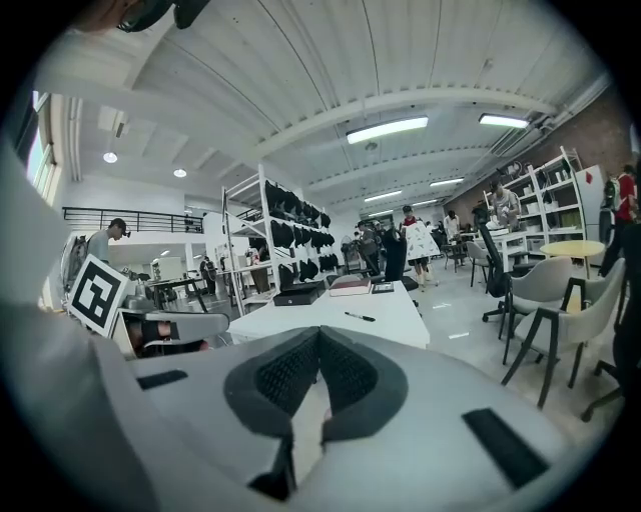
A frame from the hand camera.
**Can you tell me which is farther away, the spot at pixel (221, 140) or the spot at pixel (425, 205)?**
the spot at pixel (425, 205)

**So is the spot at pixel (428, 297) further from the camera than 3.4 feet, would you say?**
yes

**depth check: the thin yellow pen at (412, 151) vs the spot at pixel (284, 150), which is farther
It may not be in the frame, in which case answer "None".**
None

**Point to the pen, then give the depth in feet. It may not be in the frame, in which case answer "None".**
(365, 318), 1.6 feet

